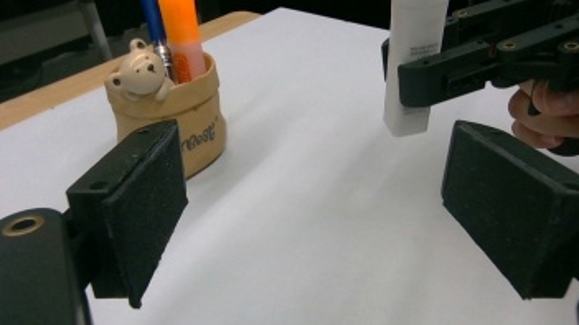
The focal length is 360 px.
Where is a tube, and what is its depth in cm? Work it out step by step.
Location: (416, 51)
Opposite edges: (389, 46), (440, 49)
Apparent size = √((440 − 389)² + (49 − 46)²) = 51 px
Physical size ≈ 2.3 cm
Depth = focal length × physical size / apparent size = 360 × 2.3 / 51 = 16.2 cm
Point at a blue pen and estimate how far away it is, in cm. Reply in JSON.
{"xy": [152, 14], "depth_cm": 27.0}
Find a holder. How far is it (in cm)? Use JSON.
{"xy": [187, 116], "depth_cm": 24.9}
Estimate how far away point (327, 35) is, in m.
0.517
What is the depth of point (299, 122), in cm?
34.1
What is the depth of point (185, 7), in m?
0.250
